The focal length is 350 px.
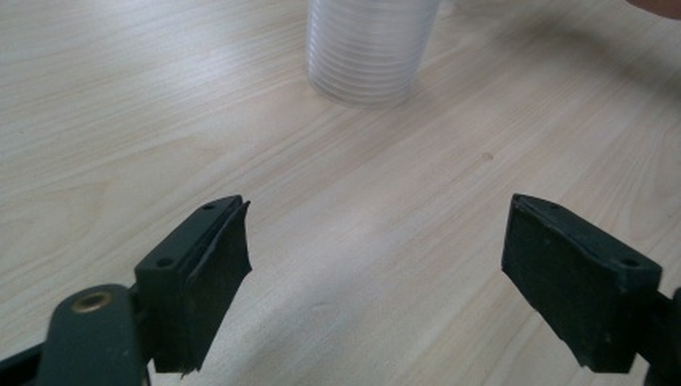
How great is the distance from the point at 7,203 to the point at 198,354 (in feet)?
0.47

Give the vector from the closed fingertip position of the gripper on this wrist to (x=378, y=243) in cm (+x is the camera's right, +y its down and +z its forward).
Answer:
(0.7, 1.5, 4.6)

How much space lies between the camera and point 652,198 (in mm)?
195

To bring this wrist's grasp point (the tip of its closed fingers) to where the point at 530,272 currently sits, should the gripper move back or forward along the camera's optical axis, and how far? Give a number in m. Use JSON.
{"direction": "back", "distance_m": 0.028}

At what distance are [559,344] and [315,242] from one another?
110 millimetres

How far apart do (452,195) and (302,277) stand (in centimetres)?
8.8

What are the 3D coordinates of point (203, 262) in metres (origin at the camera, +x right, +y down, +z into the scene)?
(-0.028, 0.014, 0.071)

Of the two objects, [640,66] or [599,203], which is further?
[640,66]

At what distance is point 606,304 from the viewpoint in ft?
0.21

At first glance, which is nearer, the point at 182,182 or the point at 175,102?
the point at 182,182

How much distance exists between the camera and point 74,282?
0.443 ft

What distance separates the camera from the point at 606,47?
287mm

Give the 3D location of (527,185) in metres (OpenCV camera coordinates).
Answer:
(0.102, -0.004, 0.190)

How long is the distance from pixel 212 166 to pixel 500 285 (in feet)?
0.48

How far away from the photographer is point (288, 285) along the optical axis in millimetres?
144

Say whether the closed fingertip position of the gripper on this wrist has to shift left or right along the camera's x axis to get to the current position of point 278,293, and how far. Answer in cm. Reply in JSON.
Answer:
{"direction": "left", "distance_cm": 3.5}

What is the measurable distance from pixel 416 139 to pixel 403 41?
53mm

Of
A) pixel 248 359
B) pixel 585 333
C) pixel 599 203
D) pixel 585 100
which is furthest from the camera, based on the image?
pixel 585 100

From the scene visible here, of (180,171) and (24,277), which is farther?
(180,171)

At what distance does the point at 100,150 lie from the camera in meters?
0.17

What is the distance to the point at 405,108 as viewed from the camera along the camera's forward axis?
0.702 ft

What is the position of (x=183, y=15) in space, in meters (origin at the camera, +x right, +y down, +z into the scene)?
(-0.111, -0.125, 0.244)

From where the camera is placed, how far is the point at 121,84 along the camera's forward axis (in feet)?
0.65

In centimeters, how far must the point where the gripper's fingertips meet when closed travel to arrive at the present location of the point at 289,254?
5.3

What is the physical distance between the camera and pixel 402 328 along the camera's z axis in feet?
0.46

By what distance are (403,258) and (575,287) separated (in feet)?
0.29

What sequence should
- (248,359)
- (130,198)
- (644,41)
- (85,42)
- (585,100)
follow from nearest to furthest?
(248,359) → (130,198) → (85,42) → (585,100) → (644,41)
